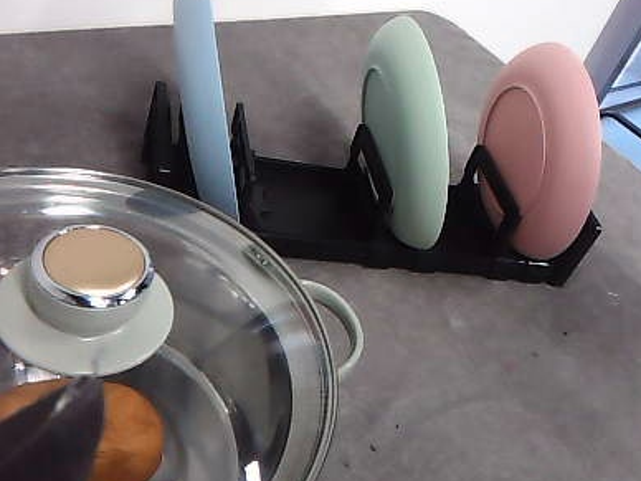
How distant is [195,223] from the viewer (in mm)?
440

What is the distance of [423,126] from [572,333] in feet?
0.866

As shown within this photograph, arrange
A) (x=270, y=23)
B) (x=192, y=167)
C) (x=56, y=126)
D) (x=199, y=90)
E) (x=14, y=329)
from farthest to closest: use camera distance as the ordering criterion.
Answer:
1. (x=270, y=23)
2. (x=56, y=126)
3. (x=192, y=167)
4. (x=199, y=90)
5. (x=14, y=329)

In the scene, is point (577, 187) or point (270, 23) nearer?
point (577, 187)

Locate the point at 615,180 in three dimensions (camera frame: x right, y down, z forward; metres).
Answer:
(0.379, -0.076, 0.936)

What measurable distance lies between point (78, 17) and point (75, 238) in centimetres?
56.5

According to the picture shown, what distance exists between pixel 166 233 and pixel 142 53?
43.6 centimetres

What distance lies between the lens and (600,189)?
0.907 m

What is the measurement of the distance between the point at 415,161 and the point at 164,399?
0.829 ft

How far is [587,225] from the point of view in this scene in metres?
0.686

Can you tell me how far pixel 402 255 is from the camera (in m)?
0.664

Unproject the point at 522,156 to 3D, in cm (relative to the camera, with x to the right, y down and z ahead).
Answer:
(17.9, -7.5, 65.1)

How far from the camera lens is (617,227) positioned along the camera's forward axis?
851 millimetres

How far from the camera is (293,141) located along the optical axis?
2.566ft

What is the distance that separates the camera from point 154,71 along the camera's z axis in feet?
2.603

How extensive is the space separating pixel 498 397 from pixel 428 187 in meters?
0.176

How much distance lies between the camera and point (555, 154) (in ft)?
1.981

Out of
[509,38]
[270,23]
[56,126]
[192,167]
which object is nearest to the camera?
[192,167]

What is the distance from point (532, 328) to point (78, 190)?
419 mm

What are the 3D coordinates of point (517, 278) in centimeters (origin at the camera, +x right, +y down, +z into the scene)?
(19.0, 3.7, 71.1)

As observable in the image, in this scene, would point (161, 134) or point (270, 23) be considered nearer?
point (161, 134)

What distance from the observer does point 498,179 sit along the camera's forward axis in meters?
0.689

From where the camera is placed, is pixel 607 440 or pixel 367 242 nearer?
pixel 607 440
